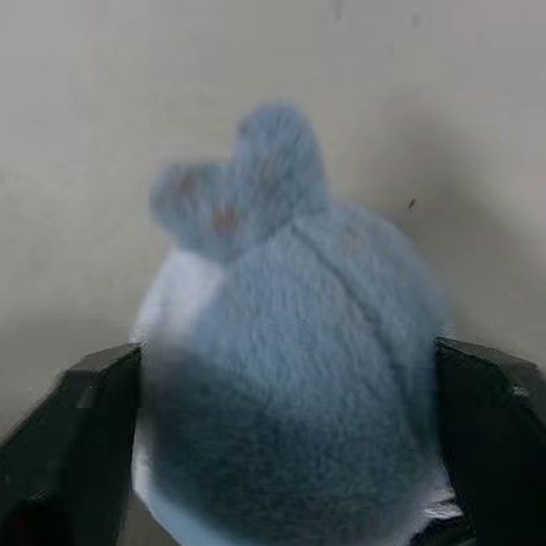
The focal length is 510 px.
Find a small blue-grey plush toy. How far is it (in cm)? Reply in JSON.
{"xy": [288, 384], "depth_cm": 8.3}
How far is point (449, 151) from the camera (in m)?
0.147
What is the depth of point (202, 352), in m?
0.088
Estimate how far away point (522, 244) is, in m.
0.141
